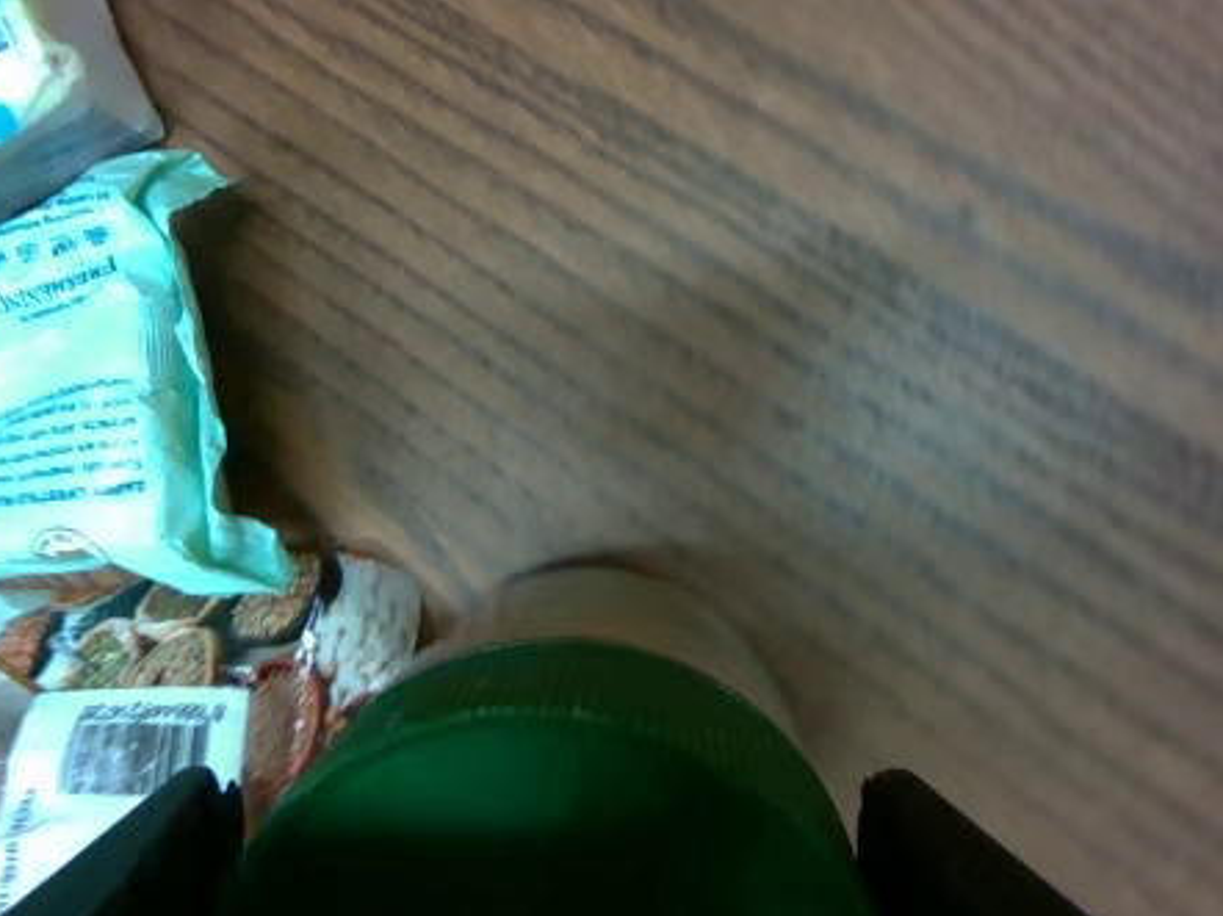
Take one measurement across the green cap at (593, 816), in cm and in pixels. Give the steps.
Actual size ≈ 5.3 cm
Opposite edges: (272, 816), (837, 816)
Size in pixels = 837 − 272 = 565 px
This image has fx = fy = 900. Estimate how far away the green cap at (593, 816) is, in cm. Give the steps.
Depth = focal length × actual size ÷ size in pixels = 900 × 5.3 ÷ 565 = 8.4 cm
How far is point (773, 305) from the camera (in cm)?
15.5
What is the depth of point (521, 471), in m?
0.163
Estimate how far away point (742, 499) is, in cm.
15.8
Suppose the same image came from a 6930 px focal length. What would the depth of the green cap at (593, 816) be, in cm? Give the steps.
Depth = focal length × actual size ÷ size in pixels = 6930 × 5.3 ÷ 565 = 65.0 cm
